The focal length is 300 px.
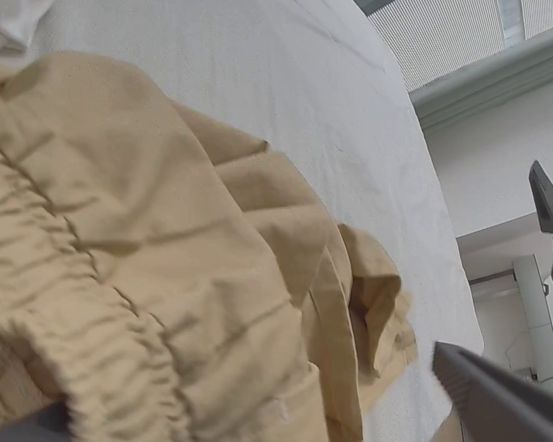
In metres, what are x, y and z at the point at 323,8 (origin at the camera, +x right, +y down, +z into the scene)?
(0.103, -0.488, 0.590)

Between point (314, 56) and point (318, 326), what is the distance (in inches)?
16.69

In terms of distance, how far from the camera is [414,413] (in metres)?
0.362

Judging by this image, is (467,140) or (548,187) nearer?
(548,187)

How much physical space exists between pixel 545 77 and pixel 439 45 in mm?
799

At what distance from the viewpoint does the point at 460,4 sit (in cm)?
107.2

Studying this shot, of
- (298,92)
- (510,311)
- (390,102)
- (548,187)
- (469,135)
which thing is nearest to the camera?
(548,187)

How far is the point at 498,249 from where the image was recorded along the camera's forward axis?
196.1 centimetres

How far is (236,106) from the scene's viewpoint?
0.877 feet

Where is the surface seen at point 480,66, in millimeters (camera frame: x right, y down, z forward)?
(1135, -854, 1337)

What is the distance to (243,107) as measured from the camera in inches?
10.77

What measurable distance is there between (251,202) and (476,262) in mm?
2466

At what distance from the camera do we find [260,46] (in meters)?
0.327

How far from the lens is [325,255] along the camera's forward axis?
0.622 feet

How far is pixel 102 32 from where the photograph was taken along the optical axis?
0.173 m

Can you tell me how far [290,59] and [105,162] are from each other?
354 mm

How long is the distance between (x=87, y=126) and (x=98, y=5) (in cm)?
16.0

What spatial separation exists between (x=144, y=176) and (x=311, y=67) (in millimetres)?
398

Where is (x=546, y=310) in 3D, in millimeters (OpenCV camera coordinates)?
(1873, 675, 1612)

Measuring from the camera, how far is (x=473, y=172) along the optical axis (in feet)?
5.453

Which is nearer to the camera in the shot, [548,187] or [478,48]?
[548,187]

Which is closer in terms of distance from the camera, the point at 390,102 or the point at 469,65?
the point at 390,102

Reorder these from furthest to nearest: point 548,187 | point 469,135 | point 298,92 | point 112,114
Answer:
point 469,135 > point 298,92 > point 548,187 > point 112,114
